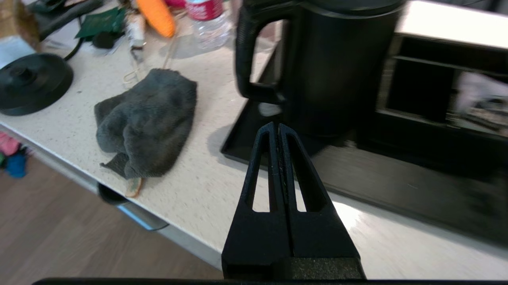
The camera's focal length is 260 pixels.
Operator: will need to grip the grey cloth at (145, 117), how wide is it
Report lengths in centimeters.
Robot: 13.8 centimeters.
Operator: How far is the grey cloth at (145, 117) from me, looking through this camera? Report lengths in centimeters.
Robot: 36.5 centimeters.
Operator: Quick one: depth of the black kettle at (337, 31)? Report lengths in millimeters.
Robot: 242 millimeters.
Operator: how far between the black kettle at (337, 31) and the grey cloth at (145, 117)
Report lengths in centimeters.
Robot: 27.3 centimeters.
